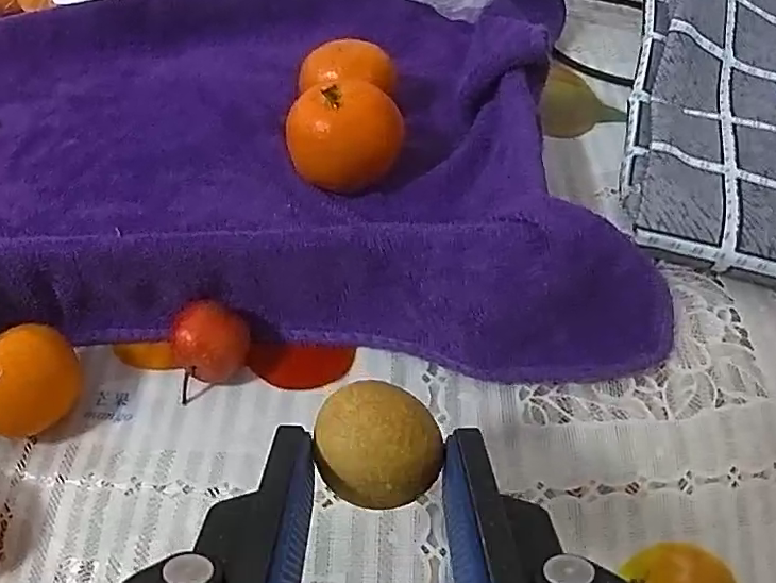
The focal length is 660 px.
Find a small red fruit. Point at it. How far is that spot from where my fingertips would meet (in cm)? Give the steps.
Where the fingertips would meet: pixel (382, 462), depth: about 12.9 cm
Small red fruit: pixel (207, 337), depth: about 18.1 cm
Forward = object depth - fingertip depth = 18.1 - 12.9 = 5.2 cm
Right of the fingertips: about -4.9 cm
Down from the fingertips: about -2.1 cm
Straight-line distance = sqrt(forward^2 + right^2 + down^2) = sqrt(5.2^2 + (-4.9)^2 + (-2.1)^2) = 7.4 cm
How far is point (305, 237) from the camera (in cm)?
17.7
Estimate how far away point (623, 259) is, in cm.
17.7
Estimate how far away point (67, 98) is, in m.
0.311
